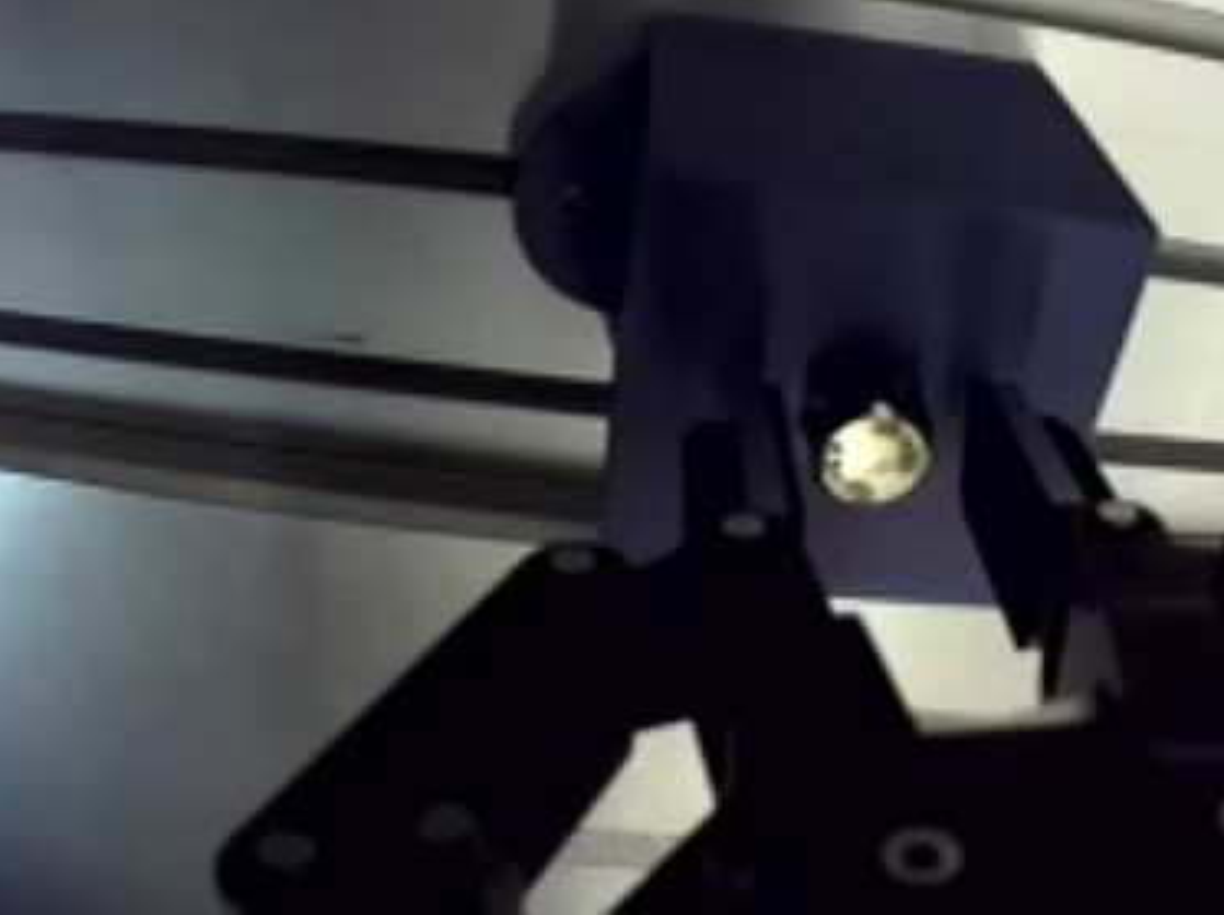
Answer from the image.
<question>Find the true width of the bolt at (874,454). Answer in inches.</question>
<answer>0.6 inches</answer>
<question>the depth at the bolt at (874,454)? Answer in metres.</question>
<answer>0.174 metres</answer>
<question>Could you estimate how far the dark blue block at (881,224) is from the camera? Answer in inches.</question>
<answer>6.6 inches</answer>
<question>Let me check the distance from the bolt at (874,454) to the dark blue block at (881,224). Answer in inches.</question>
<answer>1.3 inches</answer>
